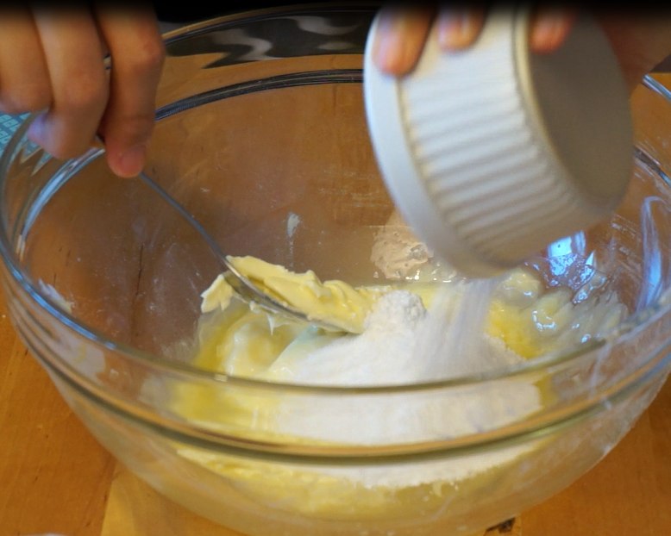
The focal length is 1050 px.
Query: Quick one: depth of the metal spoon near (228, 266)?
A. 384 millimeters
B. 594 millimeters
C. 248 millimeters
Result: A
